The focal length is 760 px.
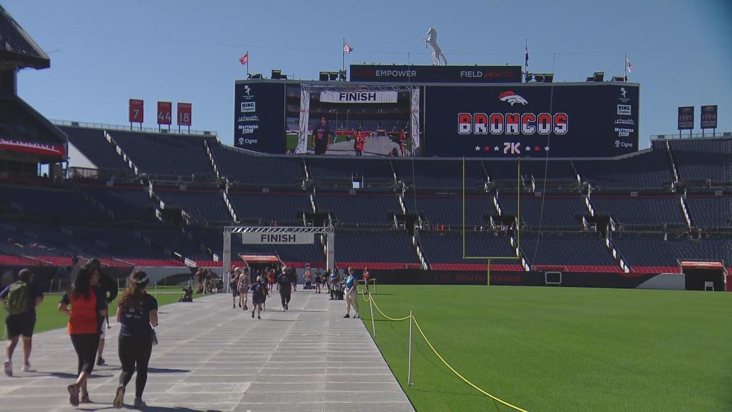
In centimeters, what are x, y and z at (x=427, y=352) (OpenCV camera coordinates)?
(129, 307, 1594)

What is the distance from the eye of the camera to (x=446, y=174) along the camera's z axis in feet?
250

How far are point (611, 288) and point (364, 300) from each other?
28729 millimetres

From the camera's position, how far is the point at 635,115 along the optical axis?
7388 centimetres

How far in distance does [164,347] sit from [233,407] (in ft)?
25.3

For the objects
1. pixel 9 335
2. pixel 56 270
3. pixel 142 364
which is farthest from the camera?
pixel 56 270

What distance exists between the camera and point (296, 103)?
237 ft

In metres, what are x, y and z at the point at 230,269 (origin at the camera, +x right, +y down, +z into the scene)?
(-8.52, 4.00, 47.69)

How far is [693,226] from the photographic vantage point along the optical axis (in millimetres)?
67250

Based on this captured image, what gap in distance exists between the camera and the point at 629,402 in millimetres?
10781

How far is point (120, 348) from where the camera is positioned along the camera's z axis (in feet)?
32.9

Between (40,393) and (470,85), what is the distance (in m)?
66.1

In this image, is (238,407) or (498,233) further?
(498,233)

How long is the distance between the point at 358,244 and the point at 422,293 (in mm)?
23491

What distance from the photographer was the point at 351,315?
2753 cm

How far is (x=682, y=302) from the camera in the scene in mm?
37781

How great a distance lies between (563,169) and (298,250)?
94.2ft

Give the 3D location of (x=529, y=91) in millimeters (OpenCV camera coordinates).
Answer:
(15862, -11140, 73875)

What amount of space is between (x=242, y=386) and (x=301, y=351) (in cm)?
462

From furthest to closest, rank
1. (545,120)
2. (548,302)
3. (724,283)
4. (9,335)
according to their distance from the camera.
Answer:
(545,120)
(724,283)
(548,302)
(9,335)

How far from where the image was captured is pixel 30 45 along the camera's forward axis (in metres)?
56.3

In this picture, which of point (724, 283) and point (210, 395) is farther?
point (724, 283)

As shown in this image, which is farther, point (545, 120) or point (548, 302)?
point (545, 120)
